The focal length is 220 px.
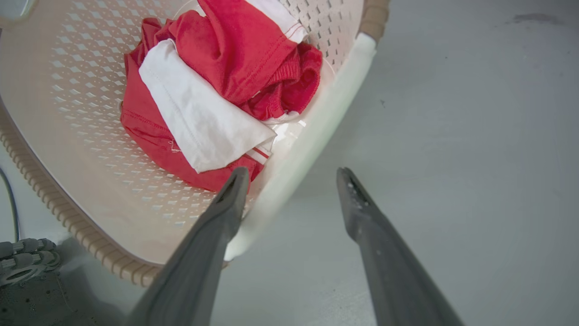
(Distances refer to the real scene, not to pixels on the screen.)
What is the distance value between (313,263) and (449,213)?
161 millimetres

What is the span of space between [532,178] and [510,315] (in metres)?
0.14

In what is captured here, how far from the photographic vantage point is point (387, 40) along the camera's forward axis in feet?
0.80

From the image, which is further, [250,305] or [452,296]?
[250,305]

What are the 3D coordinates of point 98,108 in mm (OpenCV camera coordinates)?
(-230, -65, 265)

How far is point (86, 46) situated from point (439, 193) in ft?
1.46

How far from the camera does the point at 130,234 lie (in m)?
0.15

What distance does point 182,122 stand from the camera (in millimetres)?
233

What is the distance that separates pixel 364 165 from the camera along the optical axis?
0.25 meters

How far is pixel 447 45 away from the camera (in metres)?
0.23

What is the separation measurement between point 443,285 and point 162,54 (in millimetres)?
385

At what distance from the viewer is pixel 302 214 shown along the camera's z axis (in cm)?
26.7

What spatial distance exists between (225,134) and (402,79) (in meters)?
0.20

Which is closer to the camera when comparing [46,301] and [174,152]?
[174,152]

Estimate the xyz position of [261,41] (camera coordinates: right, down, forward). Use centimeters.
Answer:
(-2.6, -12.5, 22.9)

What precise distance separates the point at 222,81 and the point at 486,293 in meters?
0.36

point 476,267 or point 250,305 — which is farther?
point 250,305

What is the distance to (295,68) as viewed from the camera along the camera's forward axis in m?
0.23

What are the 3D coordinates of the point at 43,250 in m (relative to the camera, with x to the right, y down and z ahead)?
(-0.418, 0.154, 0.358)

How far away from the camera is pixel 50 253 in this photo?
1.203 feet

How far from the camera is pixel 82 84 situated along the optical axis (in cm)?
26.1
